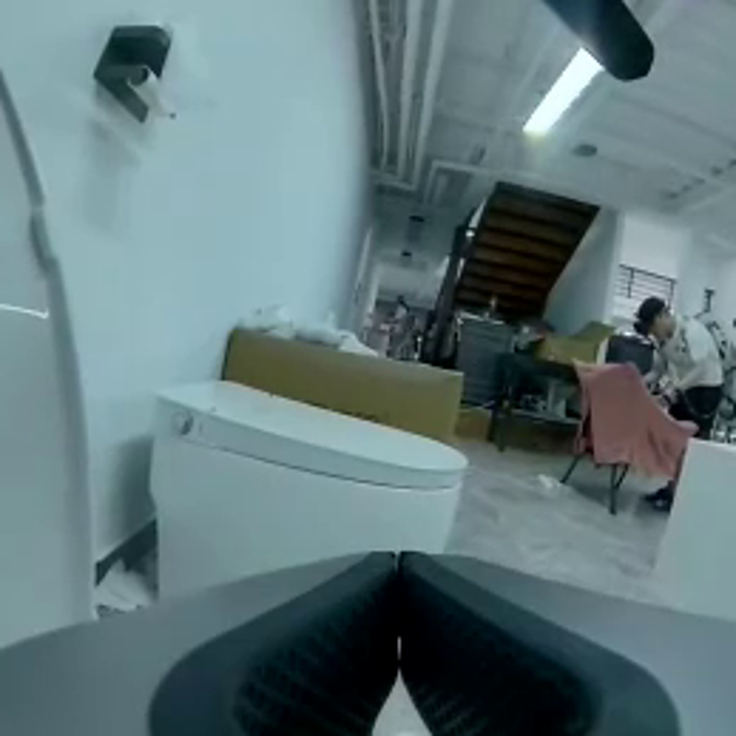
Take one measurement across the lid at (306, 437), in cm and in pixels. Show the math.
Physical span ≈ 65.2 cm
Opposite edges: (159, 397), (457, 480)
Span in pixels = sqrt((457 - 159)^2 + (480 - 397)^2) = 309 px
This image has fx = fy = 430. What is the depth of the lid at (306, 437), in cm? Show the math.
Distance from the camera = focal length * physical span / span in pixels = 430 * 65.2 / 309 = 90.7 cm
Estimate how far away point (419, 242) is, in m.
4.56
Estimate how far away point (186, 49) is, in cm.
63.9
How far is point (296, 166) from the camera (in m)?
1.84
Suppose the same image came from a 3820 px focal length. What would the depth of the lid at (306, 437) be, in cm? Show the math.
Distance from the camera = focal length * physical span / span in pixels = 3820 * 65.2 / 309 = 806.0 cm
